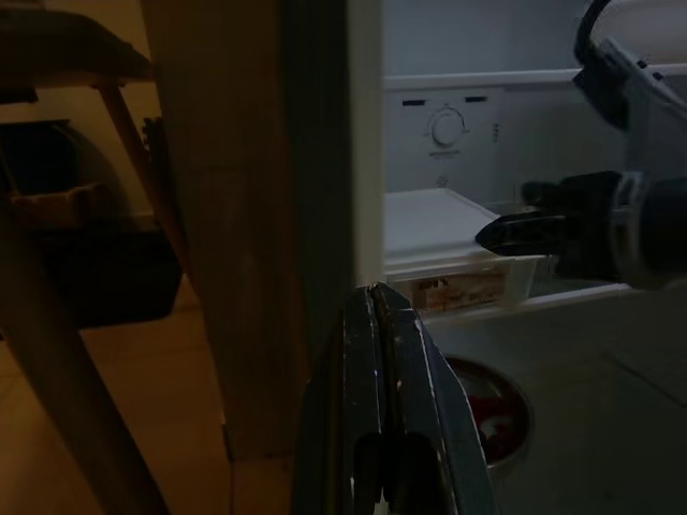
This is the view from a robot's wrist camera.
point 494,109 range from camera (inches) = 20.8
depth to point 420,104 (inches) = 20.0
point 223,471/point 419,355 farther from lens = point 223,471
point 373,378 depth (inches) = 2.9
